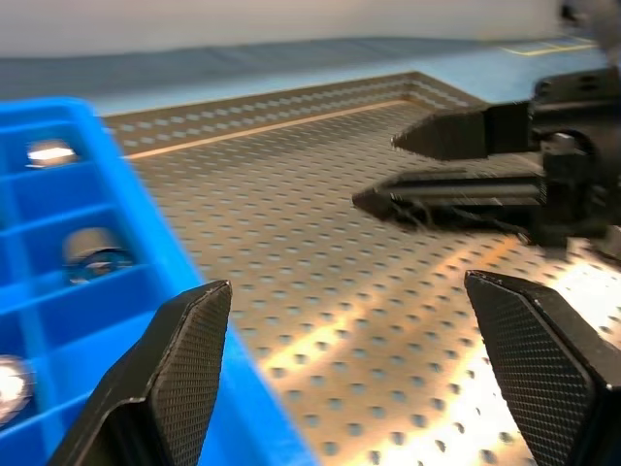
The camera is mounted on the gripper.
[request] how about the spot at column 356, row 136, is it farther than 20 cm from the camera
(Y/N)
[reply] Y
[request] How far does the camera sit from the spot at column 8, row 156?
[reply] 25.7 cm
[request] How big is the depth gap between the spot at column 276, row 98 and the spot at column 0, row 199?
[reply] 26.4 cm
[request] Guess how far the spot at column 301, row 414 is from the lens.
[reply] 22.1 cm
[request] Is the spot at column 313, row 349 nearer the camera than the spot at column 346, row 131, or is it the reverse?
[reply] the spot at column 313, row 349
